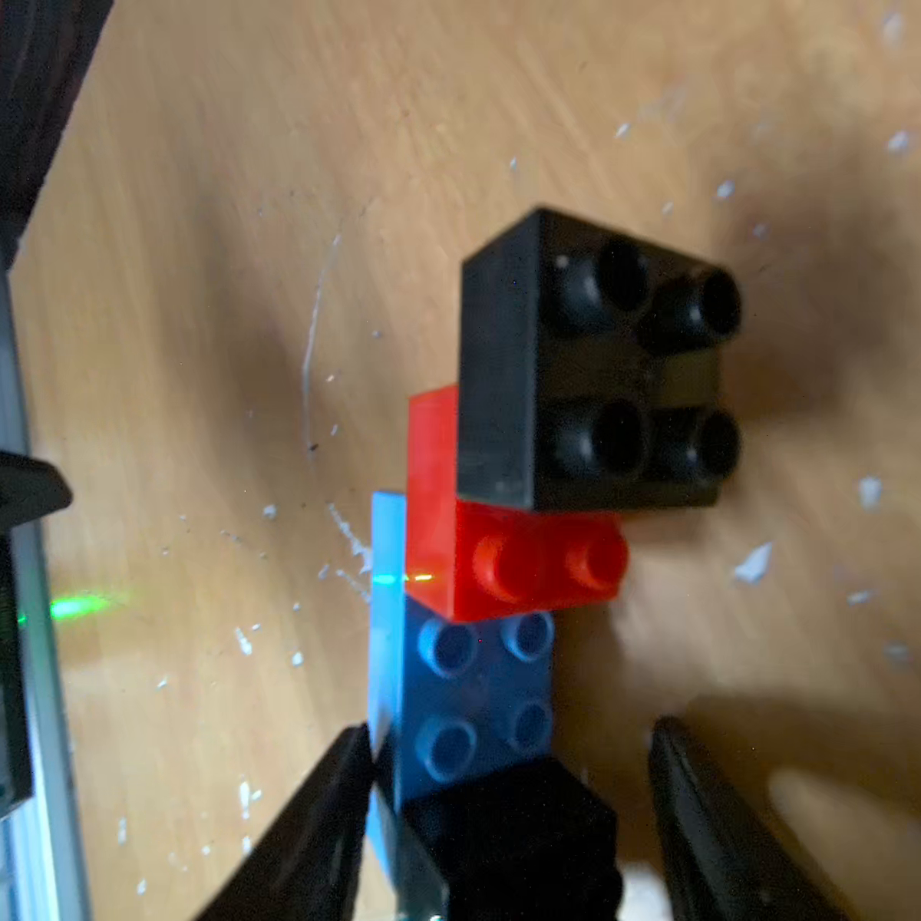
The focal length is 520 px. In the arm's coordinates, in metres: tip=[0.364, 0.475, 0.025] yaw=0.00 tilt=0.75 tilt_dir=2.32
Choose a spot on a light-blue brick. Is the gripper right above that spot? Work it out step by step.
Light-blue brick: pixel (471, 685)
Where the gripper would land: (499, 750)
Gap right in the image ≈ 0.000 m
Gap up in the image ≈ 0.014 m
Image right, in the arm's axes = (cos(yaw), sin(yaw)) = (cos(0.00), sin(0.00)) = (1.000, 0.000)
Image up, in the arm's axes = (-sin(yaw), cos(yaw)) = (0.000, 1.000)
Move = gap right · image right + gap up · image up = 0.000 · (1.000, 0.000) + 0.014 · (0.000, 1.000) = (0.000, 0.014) m
New position = tip + move = (0.364, 0.475) + (0.000, 0.014) = (0.364, 0.489) m
Length of the move = √(0.000² + 0.014²) = 0.014 m
Lined up (within 0.02 m)? 0.014 < 0.02, so yes
